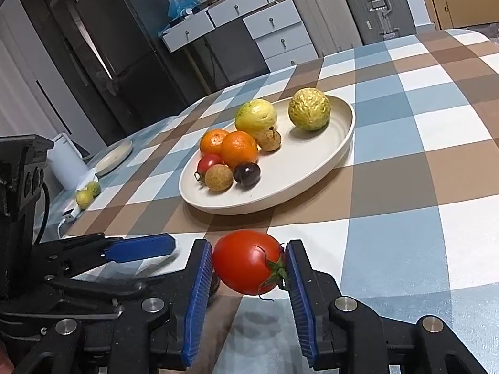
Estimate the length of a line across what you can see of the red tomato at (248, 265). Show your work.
True size: about 2.9 cm
Endpoints: (248, 229), (248, 294)
Size in pixels = 294 - 229 = 65 px
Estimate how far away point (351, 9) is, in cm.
159.7
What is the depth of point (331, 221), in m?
0.219
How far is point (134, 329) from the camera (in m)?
0.065
